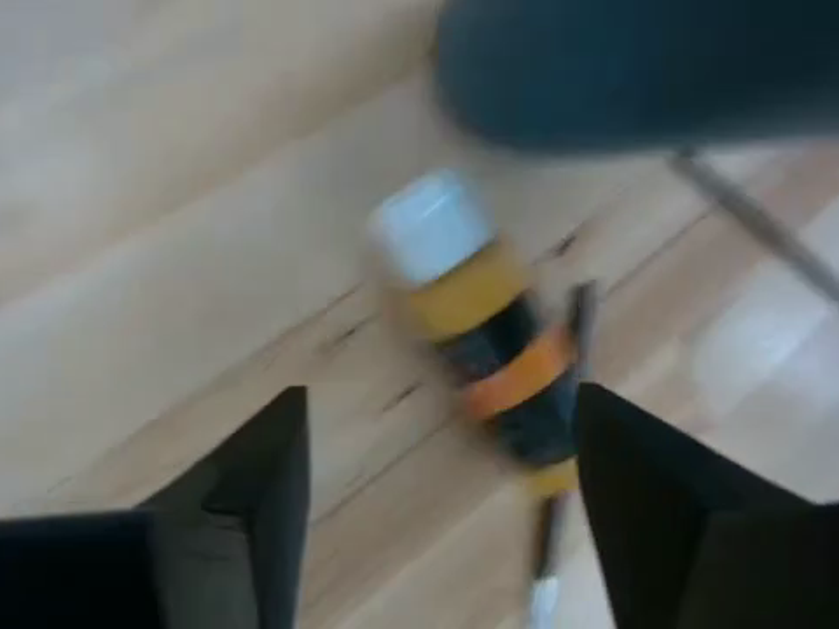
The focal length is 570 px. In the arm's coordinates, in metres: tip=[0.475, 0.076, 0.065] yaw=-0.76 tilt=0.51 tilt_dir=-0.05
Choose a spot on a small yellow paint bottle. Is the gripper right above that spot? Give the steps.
Small yellow paint bottle: at (479, 332)
Spot straight below the gripper: (338, 380)
Gap right in the image ≈ 0.035 m
Gap up in the image ≈ 0.014 m
Image right, in the arm's axes = (cos(yaw), sin(yaw)) = (cos(-0.76), sin(-0.76)) = (0.725, -0.689)
Image up, in the arm's axes = (-sin(yaw), cos(yaw)) = (0.689, 0.725)
Move = gap right × image right + gap up × image up = 0.035 × (0.725, -0.689) + 0.014 × (0.689, 0.725) = (0.035, -0.014) m
New position = tip + move = (0.475, 0.076) + (0.035, -0.014) = (0.510, 0.062) m
Distance to move = √(0.035² + (-0.014)²) = 0.038 m
Lined up (within 0.02 m)? 0.038 ≥ 0.02, so no
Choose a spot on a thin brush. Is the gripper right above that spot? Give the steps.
Thin brush: at (547, 539)
Spot straight below the gripper: (338, 380)
Gap right in the image ≈ 0.080 m
Gap up in the image ≈ -0.062 m
Image right, in the arm's axes = (cos(yaw), sin(yaw)) = (cos(-0.76), sin(-0.76)) = (0.725, -0.689)
Image up, in the arm's axes = (-sin(yaw), cos(yaw)) = (0.689, 0.725)
Move = gap right × image right + gap up × image up = 0.080 × (0.725, -0.689) + (-0.062) × (0.689, 0.725) = (0.015, -0.100) m
New position = tip + move = (0.475, 0.076) + (0.015, -0.100) = (0.490, -0.024) m
Distance to move = √(0.015² + (-0.100)²) = 0.101 m
Lined up (within 0.02 m)? 0.101 ≥ 0.02, so no
